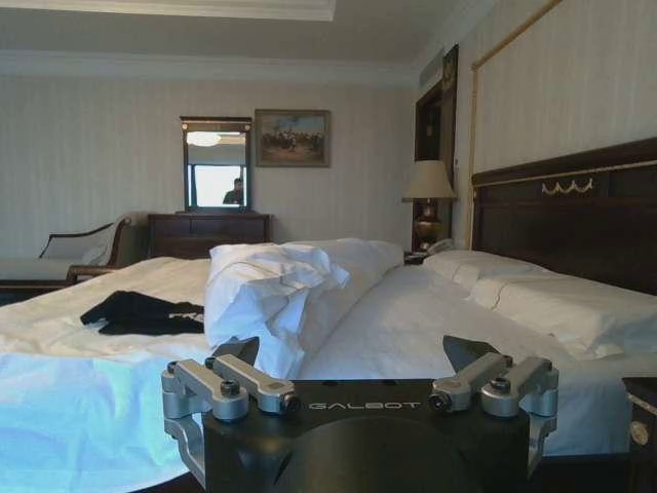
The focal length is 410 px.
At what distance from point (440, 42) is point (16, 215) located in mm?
4629

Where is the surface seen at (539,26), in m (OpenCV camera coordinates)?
(1.105, -1.190, 2.123)

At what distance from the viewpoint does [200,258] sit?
12.987 ft

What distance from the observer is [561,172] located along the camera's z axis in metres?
1.846

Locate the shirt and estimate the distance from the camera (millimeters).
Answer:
[141,312], 1157 millimeters

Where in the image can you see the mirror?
(217, 165)

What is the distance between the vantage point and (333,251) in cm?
167.3

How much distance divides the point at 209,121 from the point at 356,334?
3.696 meters

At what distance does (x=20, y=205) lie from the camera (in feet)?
14.036

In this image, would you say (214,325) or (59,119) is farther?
(59,119)

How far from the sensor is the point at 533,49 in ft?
7.172

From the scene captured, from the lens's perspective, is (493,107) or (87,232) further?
(87,232)

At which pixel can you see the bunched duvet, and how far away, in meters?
[273, 297], 0.873 meters

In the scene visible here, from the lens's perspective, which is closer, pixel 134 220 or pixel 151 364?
pixel 151 364

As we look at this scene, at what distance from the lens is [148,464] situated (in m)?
0.800

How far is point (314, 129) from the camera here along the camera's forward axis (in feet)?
14.433

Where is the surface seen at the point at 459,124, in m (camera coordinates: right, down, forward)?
(1.030, -1.010, 3.221)

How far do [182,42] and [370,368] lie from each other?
391.6 cm

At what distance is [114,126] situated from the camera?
13.923 ft

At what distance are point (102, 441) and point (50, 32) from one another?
13.713 feet
